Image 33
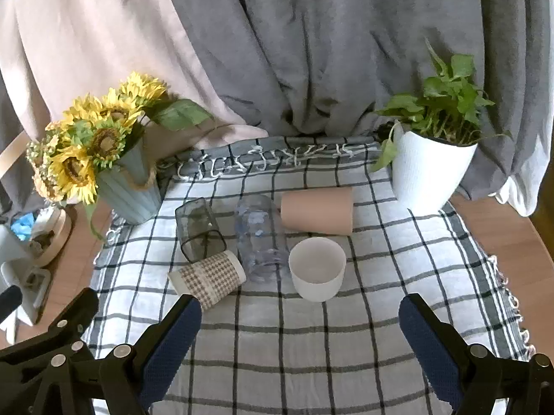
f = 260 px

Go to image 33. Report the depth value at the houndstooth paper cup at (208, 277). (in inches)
12.3 inches.

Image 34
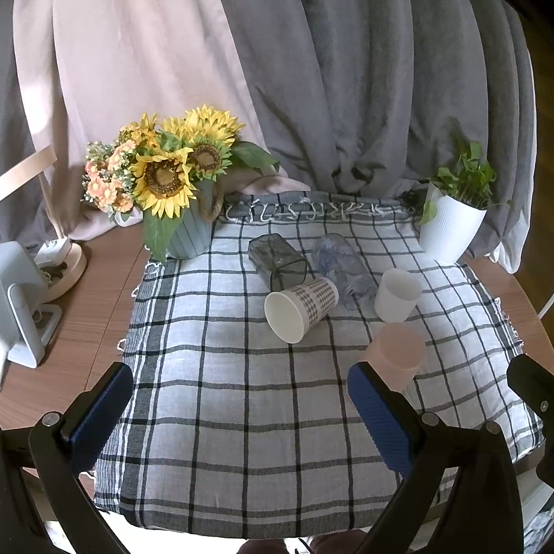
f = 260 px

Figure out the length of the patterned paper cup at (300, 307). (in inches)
4.1 inches.

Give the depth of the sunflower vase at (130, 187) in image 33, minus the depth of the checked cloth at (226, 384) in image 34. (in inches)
3.0 inches.

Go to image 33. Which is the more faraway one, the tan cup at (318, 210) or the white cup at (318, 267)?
The tan cup.

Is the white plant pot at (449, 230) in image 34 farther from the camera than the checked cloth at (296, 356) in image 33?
Yes.

